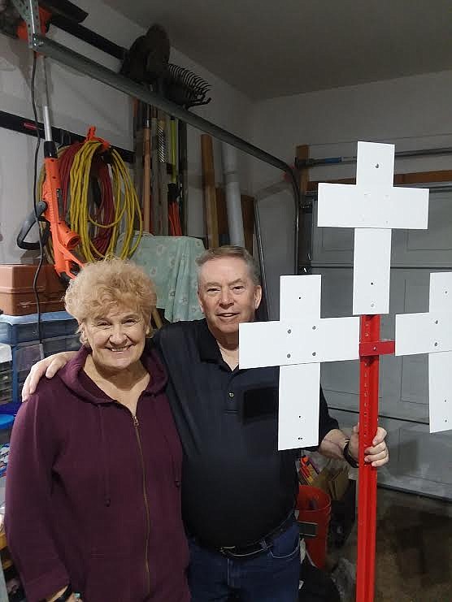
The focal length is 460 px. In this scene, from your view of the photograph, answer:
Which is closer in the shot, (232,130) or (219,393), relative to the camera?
(219,393)

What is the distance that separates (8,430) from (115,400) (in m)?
0.58

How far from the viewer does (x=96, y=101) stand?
88.5 inches

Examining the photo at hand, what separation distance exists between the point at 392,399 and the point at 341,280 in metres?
0.91

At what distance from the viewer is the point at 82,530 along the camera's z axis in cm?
109

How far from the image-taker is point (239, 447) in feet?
3.94

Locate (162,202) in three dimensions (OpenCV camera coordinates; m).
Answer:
(-0.33, -0.51, 2.41)

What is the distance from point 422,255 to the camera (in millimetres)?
3100

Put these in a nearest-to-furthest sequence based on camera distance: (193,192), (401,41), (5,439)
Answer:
1. (5,439)
2. (401,41)
3. (193,192)

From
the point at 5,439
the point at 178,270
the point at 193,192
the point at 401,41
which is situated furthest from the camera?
the point at 193,192

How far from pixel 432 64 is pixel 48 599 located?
129 inches

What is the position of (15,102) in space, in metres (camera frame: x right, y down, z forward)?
(-0.84, -0.79, 1.84)

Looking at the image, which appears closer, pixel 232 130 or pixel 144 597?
pixel 144 597

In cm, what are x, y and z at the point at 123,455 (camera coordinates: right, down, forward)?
(-24, 36, 109)

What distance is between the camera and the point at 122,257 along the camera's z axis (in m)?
2.07

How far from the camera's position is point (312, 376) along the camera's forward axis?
1.12m

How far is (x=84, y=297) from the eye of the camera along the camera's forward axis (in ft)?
3.69

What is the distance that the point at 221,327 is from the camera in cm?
125

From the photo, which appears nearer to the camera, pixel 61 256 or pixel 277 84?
pixel 61 256

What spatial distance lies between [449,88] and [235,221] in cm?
160

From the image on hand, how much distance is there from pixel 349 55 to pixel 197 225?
1.36 m

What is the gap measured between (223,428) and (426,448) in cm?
250

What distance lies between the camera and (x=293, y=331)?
1.08m
